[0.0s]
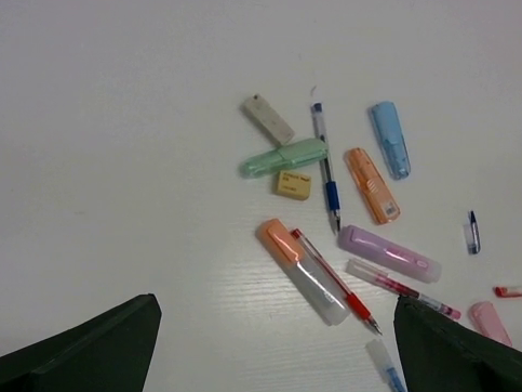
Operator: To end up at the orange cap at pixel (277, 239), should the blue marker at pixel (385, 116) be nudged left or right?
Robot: left
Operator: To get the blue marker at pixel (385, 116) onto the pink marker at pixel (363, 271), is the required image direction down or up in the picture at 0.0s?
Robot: down
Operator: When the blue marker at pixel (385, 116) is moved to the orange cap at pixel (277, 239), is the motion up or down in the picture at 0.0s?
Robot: down
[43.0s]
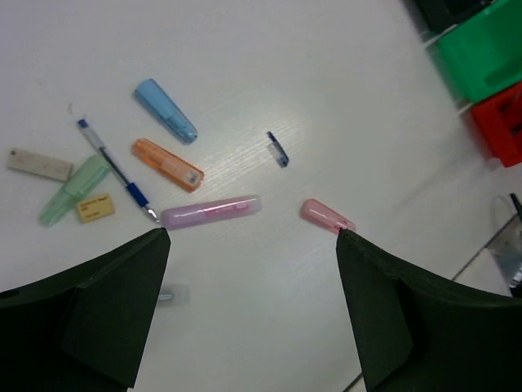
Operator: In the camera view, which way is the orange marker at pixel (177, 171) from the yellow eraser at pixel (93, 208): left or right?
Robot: right
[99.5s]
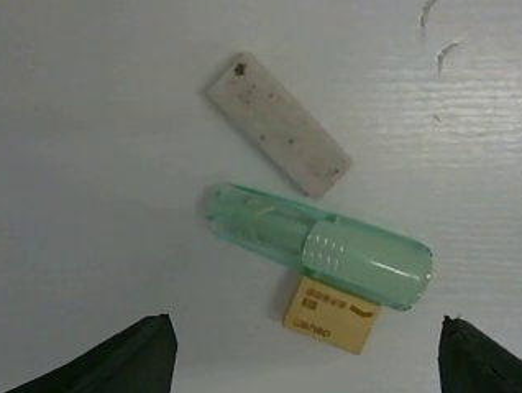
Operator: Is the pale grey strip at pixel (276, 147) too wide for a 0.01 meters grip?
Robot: Yes
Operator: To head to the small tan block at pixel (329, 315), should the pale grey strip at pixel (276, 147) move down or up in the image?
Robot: down
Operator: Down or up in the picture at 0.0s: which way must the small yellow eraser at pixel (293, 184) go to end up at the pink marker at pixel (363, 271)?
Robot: down
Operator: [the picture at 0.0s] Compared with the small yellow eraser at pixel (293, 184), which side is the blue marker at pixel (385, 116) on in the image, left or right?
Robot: right
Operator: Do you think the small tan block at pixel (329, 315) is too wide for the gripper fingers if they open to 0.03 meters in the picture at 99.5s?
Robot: No
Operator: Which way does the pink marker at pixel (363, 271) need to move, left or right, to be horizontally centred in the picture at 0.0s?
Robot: left
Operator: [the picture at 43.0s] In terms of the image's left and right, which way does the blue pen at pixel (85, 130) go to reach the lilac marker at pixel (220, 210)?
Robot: right
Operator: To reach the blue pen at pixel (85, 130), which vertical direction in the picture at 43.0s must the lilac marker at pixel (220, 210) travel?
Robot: up
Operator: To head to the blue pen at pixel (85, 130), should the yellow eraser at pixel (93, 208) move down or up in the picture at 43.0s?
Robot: up
